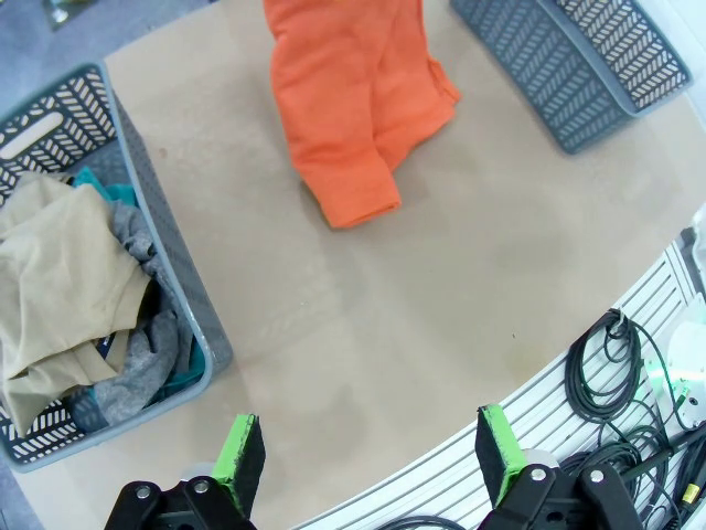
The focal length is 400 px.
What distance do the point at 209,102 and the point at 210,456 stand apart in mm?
374

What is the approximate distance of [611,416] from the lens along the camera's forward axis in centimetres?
54.6

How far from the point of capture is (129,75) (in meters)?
0.383

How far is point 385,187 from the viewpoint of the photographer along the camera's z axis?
0.357 meters

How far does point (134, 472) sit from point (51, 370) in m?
0.194

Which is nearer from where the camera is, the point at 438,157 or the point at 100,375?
the point at 100,375

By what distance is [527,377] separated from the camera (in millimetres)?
397

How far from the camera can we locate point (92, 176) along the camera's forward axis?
1.086ft

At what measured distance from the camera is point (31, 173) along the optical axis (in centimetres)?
29.3

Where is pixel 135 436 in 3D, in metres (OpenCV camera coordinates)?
(-0.225, 0.155, 0.337)

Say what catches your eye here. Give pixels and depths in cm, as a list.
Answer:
- orange hem (359, 123): 33.9 cm

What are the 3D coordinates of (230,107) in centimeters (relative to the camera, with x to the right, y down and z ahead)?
(-14.1, -19.2, 39.4)

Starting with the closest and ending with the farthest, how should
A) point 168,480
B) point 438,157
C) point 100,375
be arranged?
1. point 100,375
2. point 168,480
3. point 438,157

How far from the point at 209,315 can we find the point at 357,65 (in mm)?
249

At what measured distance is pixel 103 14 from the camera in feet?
4.227

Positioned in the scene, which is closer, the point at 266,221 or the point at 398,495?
the point at 266,221

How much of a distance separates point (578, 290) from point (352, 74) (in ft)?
1.116

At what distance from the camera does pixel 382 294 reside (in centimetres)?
38.9
